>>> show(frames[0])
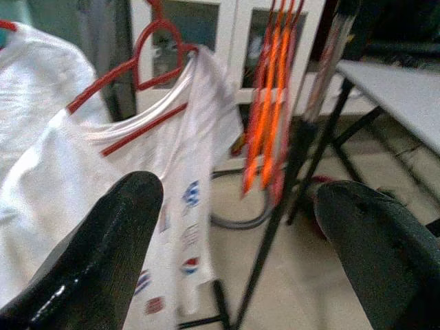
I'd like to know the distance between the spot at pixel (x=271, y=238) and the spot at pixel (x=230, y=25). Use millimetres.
About 830 millimeters, straight-line.
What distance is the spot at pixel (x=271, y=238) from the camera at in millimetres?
It's 528 millimeters away.
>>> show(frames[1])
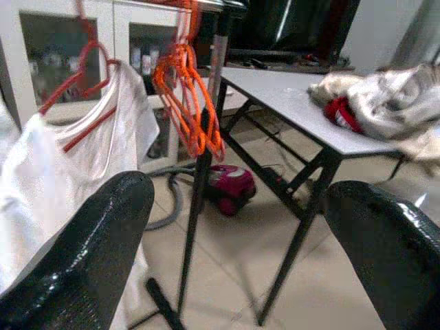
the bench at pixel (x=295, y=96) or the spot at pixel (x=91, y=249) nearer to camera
It's the spot at pixel (x=91, y=249).
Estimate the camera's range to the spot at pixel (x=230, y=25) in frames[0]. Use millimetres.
About 1034 millimeters from the camera.
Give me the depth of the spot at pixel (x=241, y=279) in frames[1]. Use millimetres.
Around 992 millimeters.
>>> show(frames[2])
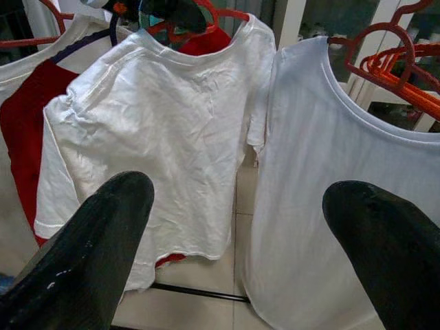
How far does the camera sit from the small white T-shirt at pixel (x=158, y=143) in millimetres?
Estimated at 428 millimeters.
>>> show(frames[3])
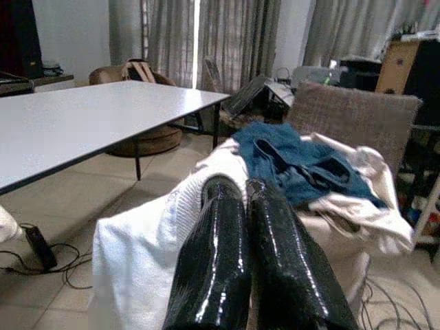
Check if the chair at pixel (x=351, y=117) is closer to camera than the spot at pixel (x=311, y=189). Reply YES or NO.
NO
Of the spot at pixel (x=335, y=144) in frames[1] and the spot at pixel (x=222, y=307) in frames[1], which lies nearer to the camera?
I'd say the spot at pixel (x=335, y=144) in frames[1].
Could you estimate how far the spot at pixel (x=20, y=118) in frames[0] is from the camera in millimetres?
338 millimeters, roughly.
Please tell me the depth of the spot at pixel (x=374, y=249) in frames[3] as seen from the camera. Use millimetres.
It's roughly 469 millimeters from the lens.
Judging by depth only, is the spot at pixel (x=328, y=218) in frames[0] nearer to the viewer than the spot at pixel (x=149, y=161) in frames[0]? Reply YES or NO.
YES
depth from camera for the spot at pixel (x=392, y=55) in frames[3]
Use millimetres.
I'd say 1227 millimeters.
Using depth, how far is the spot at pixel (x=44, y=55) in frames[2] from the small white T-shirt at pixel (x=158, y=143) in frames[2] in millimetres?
Close to 195 millimeters.
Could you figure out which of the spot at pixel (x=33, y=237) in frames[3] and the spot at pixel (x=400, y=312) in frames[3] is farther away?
That would be the spot at pixel (x=33, y=237) in frames[3].
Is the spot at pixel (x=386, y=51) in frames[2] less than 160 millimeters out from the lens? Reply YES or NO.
NO
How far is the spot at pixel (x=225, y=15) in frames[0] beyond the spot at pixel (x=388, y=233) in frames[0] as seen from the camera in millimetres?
The spot at pixel (x=225, y=15) in frames[0] is farther by 942 millimeters.
